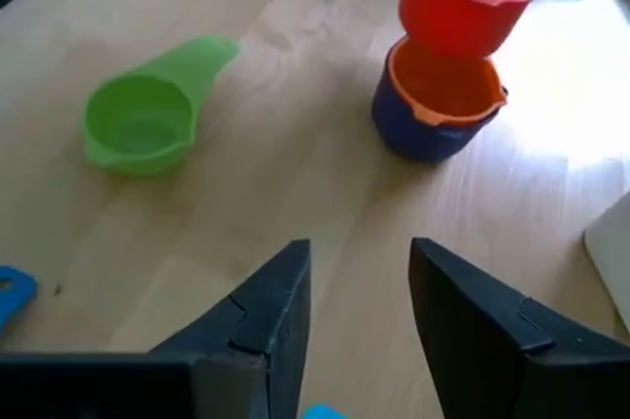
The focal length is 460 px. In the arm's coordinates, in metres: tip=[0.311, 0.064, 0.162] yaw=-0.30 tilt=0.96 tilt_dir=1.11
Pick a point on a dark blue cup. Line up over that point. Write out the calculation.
Dark blue cup: at (408, 130)
Going straight down, the gripper lands at: (272, 389)
Gap right in the picture ≈ 0.078 m
Gap up in the picture ≈ 0.159 m
Picture right, in the arm's axes = (cos(yaw), sin(yaw)) = (cos(-0.30), sin(-0.30)) = (0.955, -0.296)
Picture up, in the arm's axes = (-sin(yaw), cos(yaw)) = (0.296, 0.955)
Move = gap right × picture right + gap up × picture up = 0.078 × (0.955, -0.296) + 0.159 × (0.296, 0.955) = (0.122, 0.129) m
New position = tip + move = (0.311, 0.064) + (0.122, 0.129) = (0.433, 0.193) m
Length of the move = √(0.122² + 0.129²) = 0.178 m
Lined up already (within 0.02 m)? 0.178 ≥ 0.02, so no
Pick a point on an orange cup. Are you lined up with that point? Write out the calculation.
Orange cup: at (446, 84)
Going straight down, the gripper lands at: (272, 389)
Gap right in the picture ≈ 0.101 m
Gap up in the picture ≈ 0.186 m
Picture right, in the arm's axes = (cos(yaw), sin(yaw)) = (cos(-0.30), sin(-0.30)) = (0.955, -0.296)
Picture up, in the arm's axes = (-sin(yaw), cos(yaw)) = (0.296, 0.955)
Move = gap right × picture right + gap up × picture up = 0.101 × (0.955, -0.296) + 0.186 × (0.296, 0.955) = (0.152, 0.148) m
New position = tip + move = (0.311, 0.064) + (0.152, 0.148) = (0.463, 0.212) m
Length of the move = √(0.152² + 0.148²) = 0.212 m
Lined up (within 0.02 m)? 0.212 ≥ 0.02, so no
